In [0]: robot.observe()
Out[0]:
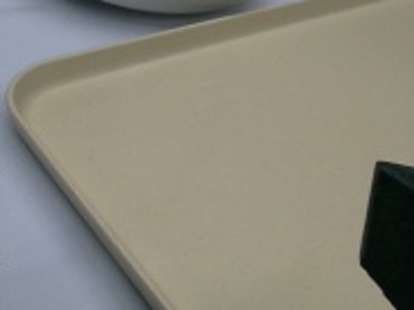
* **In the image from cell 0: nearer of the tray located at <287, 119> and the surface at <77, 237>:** The surface at <77, 237>.
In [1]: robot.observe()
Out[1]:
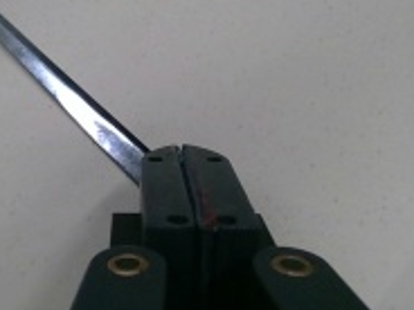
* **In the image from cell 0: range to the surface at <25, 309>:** 14.8 centimeters.
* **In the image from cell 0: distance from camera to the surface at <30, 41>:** 27.3 centimeters.
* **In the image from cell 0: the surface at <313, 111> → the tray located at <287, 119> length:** 2.0 centimeters.
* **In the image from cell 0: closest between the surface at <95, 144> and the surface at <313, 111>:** The surface at <95, 144>.
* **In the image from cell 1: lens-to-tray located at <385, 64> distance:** 14.0 centimeters.
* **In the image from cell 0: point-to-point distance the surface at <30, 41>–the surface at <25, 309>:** 17.6 centimeters.
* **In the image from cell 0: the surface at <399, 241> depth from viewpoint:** 9.5 centimeters.
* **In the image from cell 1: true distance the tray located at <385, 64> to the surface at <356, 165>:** 3.2 centimeters.
